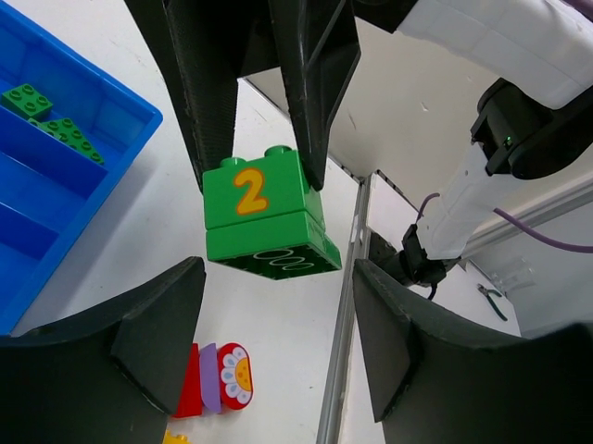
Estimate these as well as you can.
Q1. Would the lens need a shorter focus distance for the green brick at column 23, row 101 than for the green lego at column 266, row 187?
A1. No.

Q2. A tight bounding box around the green lego at column 266, row 187 must grow to also include the green brick at column 23, row 101. Which side edge has to be pushed outward, the right or left one?
A2. Left.

Q3. Towing the green brick at column 23, row 101 and the green lego at column 266, row 187 away from the lens together, is the green brick at column 23, row 101 the trailing one?
A3. No.

Q4. Scanning the image left to right, which of the green lego at column 266, row 187 or the green brick at column 23, row 101 would the arm reach last?
A4. The green lego.

